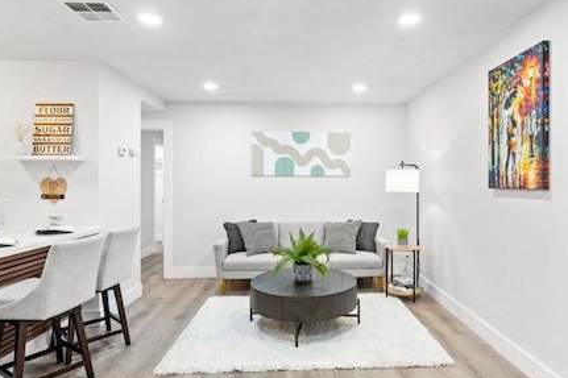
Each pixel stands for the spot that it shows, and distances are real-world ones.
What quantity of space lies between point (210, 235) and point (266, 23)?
351 centimetres

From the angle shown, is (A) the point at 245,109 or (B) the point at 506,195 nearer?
(B) the point at 506,195

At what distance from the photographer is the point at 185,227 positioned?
5693 millimetres

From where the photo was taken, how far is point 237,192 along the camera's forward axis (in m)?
5.71

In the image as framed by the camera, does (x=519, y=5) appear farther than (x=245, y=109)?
No

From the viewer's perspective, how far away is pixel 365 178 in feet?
18.6

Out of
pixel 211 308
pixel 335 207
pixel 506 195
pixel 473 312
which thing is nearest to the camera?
pixel 506 195

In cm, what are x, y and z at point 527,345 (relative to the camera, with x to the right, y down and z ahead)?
(172, 110, 262)

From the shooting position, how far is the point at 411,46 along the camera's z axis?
10.9ft

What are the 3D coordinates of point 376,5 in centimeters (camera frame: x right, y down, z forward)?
(63, -124, 257)

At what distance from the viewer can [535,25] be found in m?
2.56

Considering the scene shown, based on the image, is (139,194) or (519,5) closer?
(519,5)

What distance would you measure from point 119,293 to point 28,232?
3.27 ft

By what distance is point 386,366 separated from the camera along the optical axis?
2.80m

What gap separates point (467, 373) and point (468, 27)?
255 cm

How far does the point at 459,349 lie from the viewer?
10.1 ft

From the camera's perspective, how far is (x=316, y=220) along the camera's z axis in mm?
5637

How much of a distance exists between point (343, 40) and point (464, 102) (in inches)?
55.7

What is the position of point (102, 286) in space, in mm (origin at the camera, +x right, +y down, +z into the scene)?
(-1417, 765, 3156)

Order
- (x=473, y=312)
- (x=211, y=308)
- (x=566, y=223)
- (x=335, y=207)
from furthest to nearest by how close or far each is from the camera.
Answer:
(x=335, y=207) → (x=211, y=308) → (x=473, y=312) → (x=566, y=223)

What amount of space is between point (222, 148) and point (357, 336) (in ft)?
11.1

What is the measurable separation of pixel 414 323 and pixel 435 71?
8.48 feet

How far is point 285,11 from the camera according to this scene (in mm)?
2682
